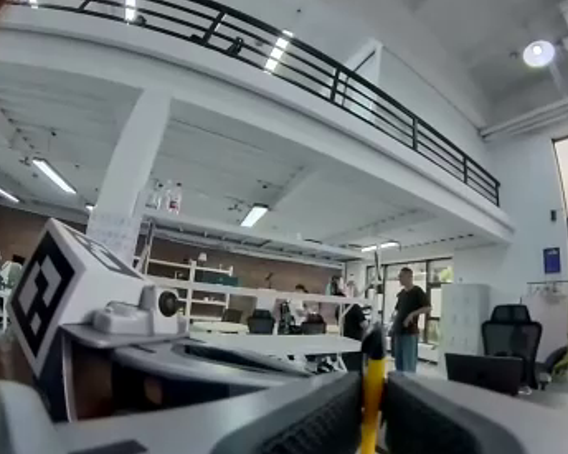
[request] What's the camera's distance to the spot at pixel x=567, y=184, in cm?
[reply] approximately 235.0 cm
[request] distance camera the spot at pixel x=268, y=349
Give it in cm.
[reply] approximately 175.3 cm
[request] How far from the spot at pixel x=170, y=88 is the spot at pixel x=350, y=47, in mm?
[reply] approximately 3321 mm
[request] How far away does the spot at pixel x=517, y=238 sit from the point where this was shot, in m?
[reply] approximately 2.894 m
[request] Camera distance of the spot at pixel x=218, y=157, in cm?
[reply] approximately 282.2 cm
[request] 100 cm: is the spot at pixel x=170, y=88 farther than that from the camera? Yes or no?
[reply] yes
